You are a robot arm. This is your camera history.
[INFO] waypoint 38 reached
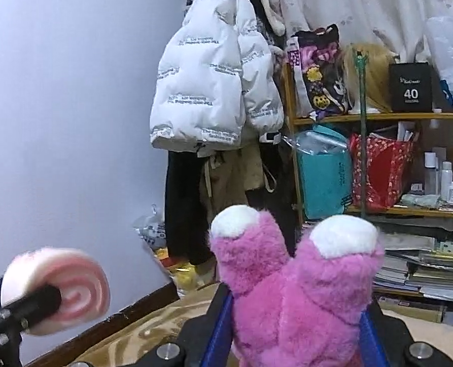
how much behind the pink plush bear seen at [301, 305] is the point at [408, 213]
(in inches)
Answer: 32.0 inches
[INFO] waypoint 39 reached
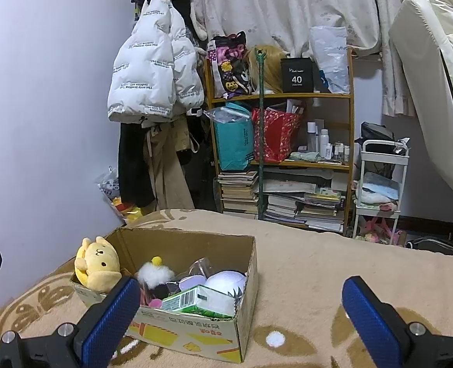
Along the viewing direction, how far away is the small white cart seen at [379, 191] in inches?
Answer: 33.0 inches
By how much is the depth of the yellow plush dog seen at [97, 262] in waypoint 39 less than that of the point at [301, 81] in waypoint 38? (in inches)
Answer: 29.5 inches
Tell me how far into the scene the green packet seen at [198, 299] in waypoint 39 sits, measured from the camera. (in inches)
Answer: 8.3 inches
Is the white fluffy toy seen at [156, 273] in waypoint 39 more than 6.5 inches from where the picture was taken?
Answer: Yes
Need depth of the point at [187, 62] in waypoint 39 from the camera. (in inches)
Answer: 39.2 inches
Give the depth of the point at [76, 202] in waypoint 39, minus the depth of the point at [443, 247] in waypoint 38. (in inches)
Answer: 10.4 inches
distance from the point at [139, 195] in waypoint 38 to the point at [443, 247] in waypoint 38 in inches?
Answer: 48.0 inches
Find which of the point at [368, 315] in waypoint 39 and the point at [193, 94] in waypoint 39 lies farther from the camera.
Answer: The point at [193, 94] in waypoint 39
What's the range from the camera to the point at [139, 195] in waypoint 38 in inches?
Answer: 52.0 inches
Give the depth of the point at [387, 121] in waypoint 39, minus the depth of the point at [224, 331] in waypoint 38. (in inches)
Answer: 36.6 inches
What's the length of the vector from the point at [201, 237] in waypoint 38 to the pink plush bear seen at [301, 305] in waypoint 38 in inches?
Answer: 44.5 inches
